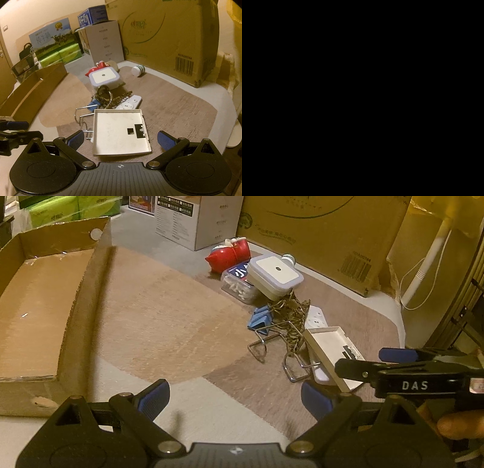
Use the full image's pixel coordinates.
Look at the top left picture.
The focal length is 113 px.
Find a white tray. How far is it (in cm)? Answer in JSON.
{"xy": [121, 132], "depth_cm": 18.2}
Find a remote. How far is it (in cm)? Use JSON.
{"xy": [128, 103], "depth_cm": 23.7}
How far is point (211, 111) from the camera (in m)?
0.18
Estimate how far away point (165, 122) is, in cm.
19.8
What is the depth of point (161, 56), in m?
0.29
